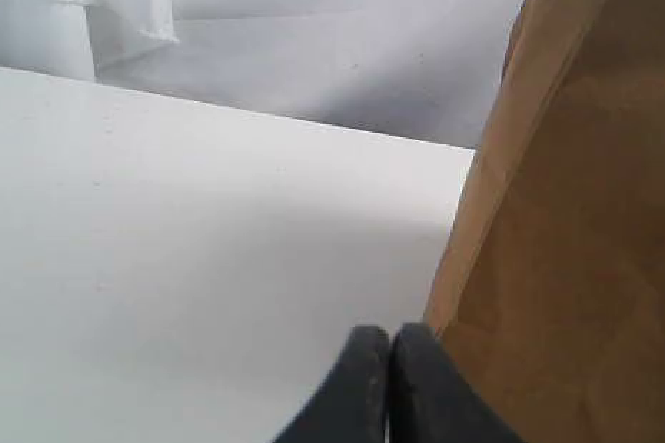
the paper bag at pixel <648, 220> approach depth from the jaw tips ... 12.8 centimeters
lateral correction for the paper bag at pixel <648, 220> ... right
